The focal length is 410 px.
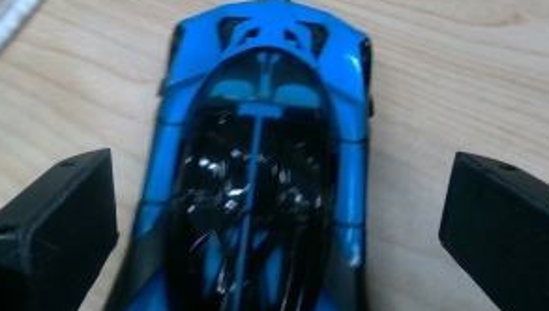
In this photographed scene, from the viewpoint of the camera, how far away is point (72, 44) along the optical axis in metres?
0.161

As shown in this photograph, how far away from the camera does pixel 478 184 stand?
8.7 centimetres

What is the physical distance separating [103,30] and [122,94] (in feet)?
0.112

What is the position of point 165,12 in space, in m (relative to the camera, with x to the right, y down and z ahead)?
(-0.047, -0.061, 0.170)

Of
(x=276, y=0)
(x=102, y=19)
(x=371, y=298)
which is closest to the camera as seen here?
(x=371, y=298)

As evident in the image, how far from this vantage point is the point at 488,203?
8.5 centimetres

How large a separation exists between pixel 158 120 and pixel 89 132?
42 mm

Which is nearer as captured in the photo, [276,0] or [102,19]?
[276,0]

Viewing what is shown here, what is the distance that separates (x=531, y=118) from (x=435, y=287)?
7.3cm

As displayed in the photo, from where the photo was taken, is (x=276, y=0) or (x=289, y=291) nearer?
(x=289, y=291)

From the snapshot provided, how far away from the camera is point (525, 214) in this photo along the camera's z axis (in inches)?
3.00

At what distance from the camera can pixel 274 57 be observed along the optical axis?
12.9cm

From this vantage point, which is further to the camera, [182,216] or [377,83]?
[377,83]

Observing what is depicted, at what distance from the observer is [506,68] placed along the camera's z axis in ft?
0.534

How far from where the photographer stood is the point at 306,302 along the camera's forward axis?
0.318ft

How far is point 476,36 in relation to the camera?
0.169 metres

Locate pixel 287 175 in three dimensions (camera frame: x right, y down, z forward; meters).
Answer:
(0.003, 0.005, 0.109)

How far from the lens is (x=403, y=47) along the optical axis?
16.6 cm

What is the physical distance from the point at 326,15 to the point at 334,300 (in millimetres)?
94

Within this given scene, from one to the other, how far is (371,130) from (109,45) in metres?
0.109

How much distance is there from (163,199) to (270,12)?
0.076 metres

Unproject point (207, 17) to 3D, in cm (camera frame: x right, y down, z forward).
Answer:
(-2.3, -4.8, 13.9)

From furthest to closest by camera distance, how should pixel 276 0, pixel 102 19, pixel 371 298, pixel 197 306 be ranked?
pixel 102 19 > pixel 276 0 > pixel 371 298 > pixel 197 306
